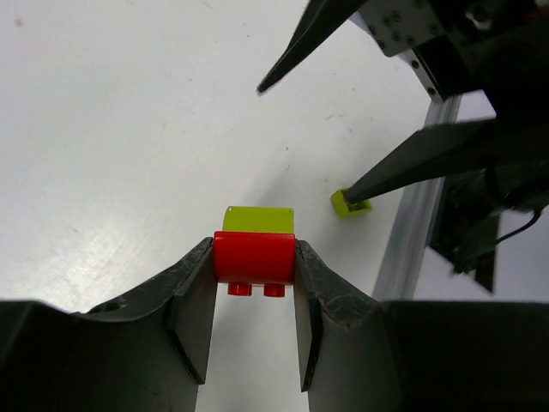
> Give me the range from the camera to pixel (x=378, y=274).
around 39.9 cm
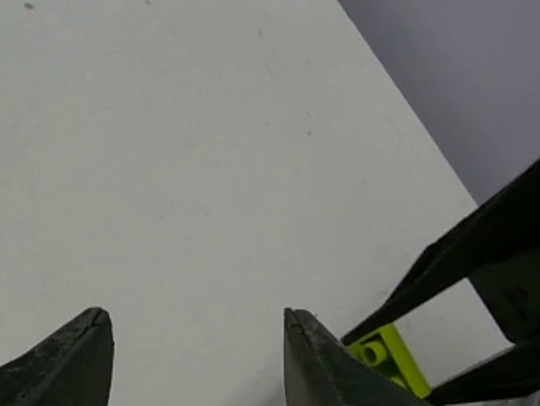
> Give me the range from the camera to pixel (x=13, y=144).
around 39.8 cm
